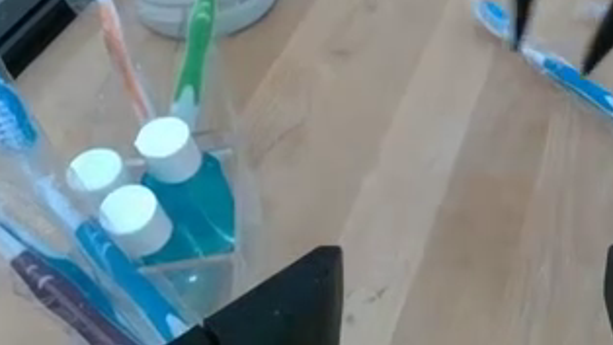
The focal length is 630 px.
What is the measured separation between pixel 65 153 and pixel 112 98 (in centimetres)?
4.7

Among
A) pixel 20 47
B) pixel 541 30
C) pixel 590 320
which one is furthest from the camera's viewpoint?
pixel 20 47

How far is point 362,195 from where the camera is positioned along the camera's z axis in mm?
364

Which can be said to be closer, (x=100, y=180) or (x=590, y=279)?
(x=100, y=180)

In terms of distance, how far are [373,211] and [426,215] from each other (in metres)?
0.030

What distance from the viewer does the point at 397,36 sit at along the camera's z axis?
437 millimetres

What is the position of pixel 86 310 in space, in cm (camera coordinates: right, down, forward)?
(-7.7, 5.0, 24.5)

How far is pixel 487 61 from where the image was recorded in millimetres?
412

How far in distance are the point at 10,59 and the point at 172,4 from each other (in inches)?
4.51

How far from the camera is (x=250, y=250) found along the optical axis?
1.161 ft

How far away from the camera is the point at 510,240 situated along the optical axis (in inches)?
13.09

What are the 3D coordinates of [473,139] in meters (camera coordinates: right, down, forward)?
(0.102, -0.020, 0.376)

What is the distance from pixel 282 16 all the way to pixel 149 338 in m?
0.274

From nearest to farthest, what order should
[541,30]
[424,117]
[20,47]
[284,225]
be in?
[284,225]
[424,117]
[541,30]
[20,47]

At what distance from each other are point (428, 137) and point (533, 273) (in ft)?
0.352

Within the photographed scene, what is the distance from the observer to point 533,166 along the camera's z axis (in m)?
0.358

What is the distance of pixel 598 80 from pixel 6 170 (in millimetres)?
337

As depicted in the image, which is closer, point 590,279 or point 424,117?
point 590,279

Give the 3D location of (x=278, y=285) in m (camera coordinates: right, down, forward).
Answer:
(-0.003, 0.016, 0.090)

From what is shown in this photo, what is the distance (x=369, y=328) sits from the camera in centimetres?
31.7

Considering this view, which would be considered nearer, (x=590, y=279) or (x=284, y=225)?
(x=590, y=279)

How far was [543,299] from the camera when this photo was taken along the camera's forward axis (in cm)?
31.0

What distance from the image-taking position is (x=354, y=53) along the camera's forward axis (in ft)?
1.420
